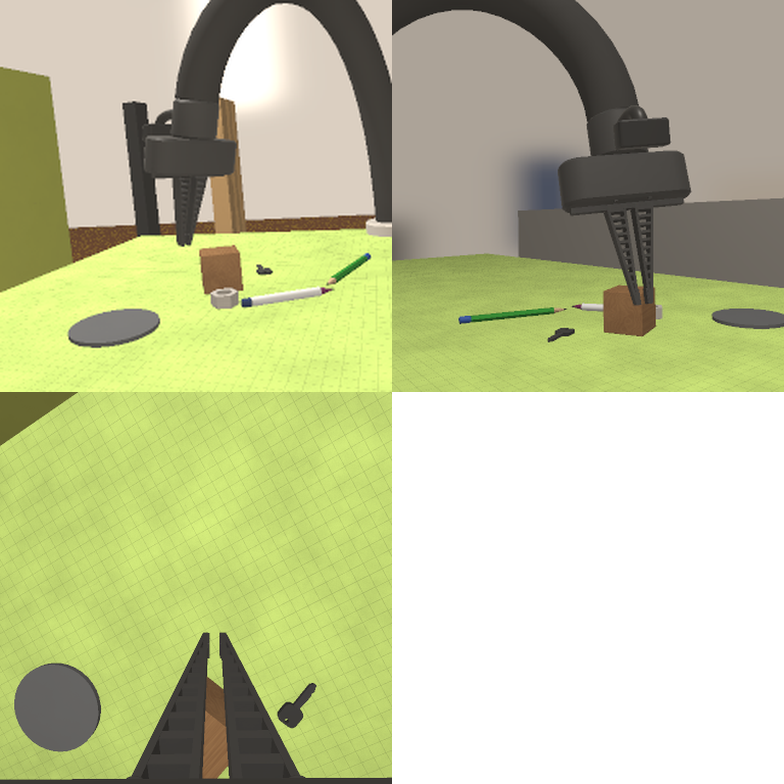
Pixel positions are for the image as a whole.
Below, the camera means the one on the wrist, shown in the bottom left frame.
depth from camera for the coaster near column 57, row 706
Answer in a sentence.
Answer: The depth of the coaster near column 57, row 706 is 8.3 inches.
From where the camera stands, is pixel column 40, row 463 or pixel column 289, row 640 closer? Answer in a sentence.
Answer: In the comparison between pixel column 40, row 463 and pixel column 289, row 640, the closer to the camera is pixel column 289, row 640.
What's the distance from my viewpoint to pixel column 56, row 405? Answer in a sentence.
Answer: Pixel column 56, row 405 has a depth from the camera of 15.0 inches.
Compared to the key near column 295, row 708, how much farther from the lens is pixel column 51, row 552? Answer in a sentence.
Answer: Subtracting the depth of the key near column 295, row 708 from that of pixel column 51, row 552 gives 1.4 inches.
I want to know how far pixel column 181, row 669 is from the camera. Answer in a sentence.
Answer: Looking through the camera, pixel column 181, row 669 is about 7.5 inches away.
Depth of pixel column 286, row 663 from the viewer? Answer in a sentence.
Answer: Pixel column 286, row 663 lies at roughly 6.9 inches from the camera.
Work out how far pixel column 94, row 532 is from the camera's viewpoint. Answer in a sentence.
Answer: The range from the camera to pixel column 94, row 532 is 7.8 inches.
